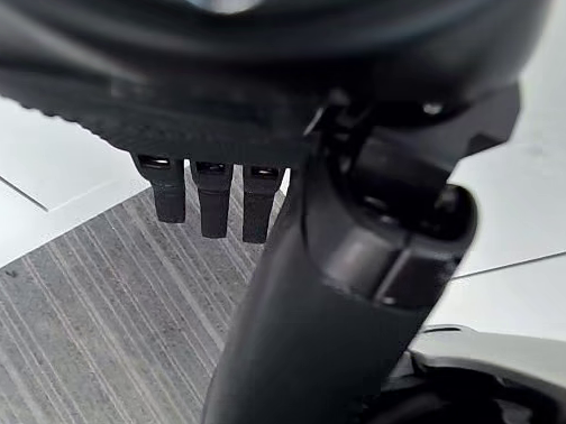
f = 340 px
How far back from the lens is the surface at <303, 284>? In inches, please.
2.3 in
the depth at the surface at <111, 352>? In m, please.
0.623 m
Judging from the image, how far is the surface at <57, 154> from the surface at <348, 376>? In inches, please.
22.0 in
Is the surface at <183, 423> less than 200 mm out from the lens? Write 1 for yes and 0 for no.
0
